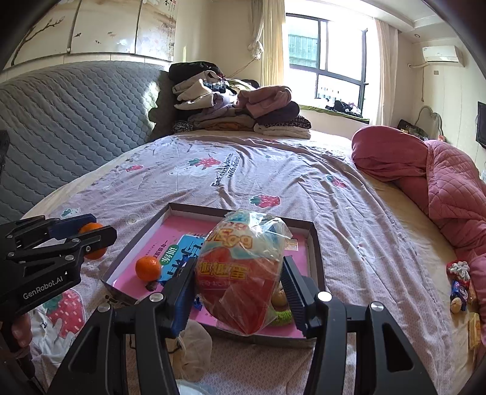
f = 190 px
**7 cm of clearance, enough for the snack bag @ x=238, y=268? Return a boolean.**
true

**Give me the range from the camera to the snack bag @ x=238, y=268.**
approximately 8.7 cm

